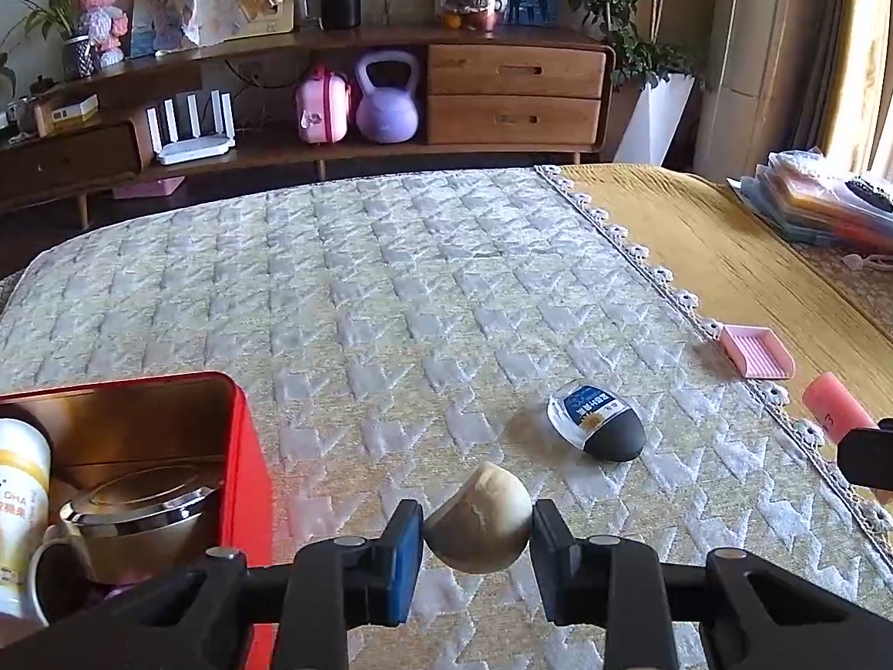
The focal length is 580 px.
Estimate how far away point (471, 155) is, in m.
1.60
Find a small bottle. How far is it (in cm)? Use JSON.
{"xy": [595, 420], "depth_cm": 28.1}
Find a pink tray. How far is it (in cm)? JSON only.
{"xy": [753, 347], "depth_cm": 35.2}
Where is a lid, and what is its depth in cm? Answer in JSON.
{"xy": [145, 507], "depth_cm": 17.5}
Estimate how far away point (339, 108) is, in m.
1.43
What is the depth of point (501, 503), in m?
0.14
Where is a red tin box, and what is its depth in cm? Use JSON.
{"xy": [106, 431], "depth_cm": 23.6}
